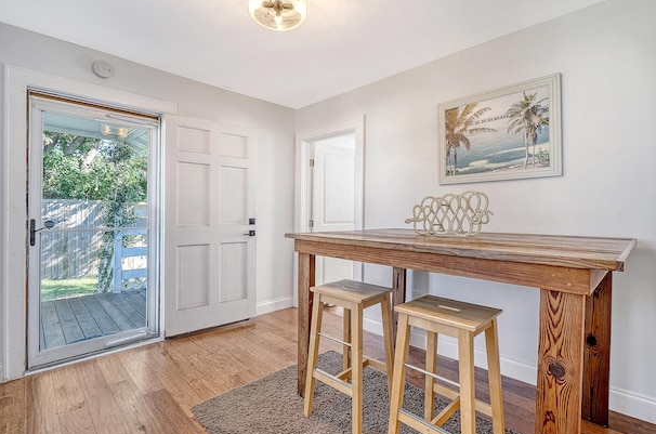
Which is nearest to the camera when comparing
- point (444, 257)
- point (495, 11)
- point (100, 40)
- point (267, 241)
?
point (444, 257)

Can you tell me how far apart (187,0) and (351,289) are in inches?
74.0

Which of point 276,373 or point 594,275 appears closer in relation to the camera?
point 594,275

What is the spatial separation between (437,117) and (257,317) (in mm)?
2585

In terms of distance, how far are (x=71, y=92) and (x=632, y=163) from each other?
3583mm

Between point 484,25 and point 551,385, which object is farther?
point 484,25

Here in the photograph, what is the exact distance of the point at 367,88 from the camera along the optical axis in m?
3.03

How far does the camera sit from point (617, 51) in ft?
5.93

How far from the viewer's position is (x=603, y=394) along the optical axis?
1.70 metres

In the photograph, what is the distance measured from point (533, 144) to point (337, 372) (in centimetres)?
200

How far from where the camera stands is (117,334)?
2.70 metres

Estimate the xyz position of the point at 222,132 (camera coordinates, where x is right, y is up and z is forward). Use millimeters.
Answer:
(-1018, 813, 3127)

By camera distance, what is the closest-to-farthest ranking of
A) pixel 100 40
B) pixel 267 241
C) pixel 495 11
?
pixel 495 11 → pixel 100 40 → pixel 267 241

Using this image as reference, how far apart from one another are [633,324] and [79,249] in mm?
3692

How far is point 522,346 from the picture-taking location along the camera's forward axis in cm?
214

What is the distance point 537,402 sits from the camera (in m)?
1.07

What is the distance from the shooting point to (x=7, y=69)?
82.1 inches

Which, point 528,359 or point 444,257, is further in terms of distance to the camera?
point 528,359

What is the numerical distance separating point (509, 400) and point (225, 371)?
182 centimetres

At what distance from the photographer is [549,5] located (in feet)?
6.22

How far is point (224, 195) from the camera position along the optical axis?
316 centimetres

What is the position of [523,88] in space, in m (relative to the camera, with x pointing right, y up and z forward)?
(1.27, 0.83, 2.11)

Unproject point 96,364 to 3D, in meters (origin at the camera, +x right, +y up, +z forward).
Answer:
(-1.67, -1.07, 2.34)
